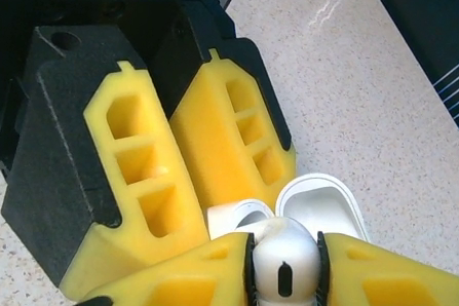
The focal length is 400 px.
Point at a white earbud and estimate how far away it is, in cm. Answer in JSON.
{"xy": [284, 255], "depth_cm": 7.8}
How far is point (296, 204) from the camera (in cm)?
10.8
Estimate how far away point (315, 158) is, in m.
0.494
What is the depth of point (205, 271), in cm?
7.1
